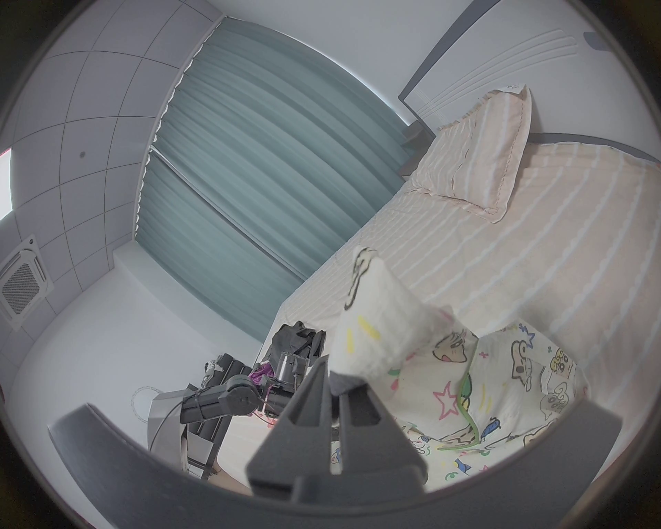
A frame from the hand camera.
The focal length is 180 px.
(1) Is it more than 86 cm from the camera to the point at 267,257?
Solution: Yes.
